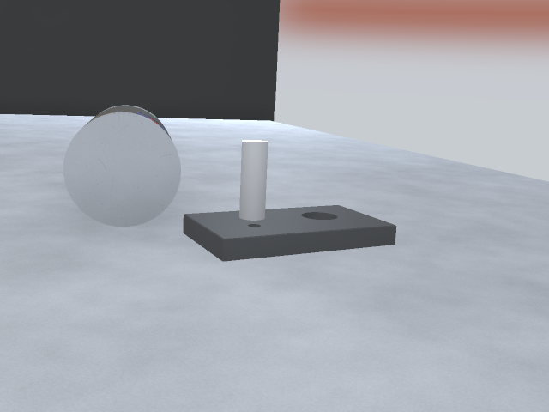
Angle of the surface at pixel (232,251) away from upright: 0 deg
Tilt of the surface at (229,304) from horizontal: 0 deg
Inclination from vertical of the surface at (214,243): 0 deg
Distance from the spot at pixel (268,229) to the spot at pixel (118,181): 9 centimetres
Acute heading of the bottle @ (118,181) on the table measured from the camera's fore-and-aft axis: 13 deg
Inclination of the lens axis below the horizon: 11 deg
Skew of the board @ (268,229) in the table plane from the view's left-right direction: 27 deg
